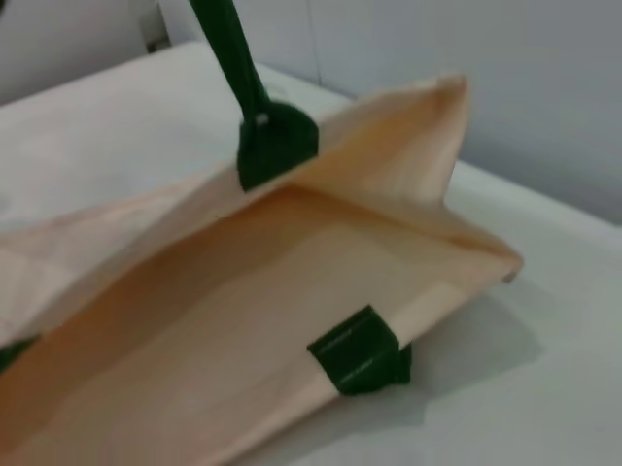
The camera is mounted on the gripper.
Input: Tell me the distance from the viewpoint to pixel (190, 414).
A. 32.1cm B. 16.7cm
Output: A
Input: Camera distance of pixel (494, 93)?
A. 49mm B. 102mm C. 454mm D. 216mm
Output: C
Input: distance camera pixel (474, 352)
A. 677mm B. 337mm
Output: B
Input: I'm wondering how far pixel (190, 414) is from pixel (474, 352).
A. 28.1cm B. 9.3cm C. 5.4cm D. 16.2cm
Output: D
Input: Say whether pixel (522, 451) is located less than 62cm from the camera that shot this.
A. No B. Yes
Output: B
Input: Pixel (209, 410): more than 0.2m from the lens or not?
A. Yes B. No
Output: A
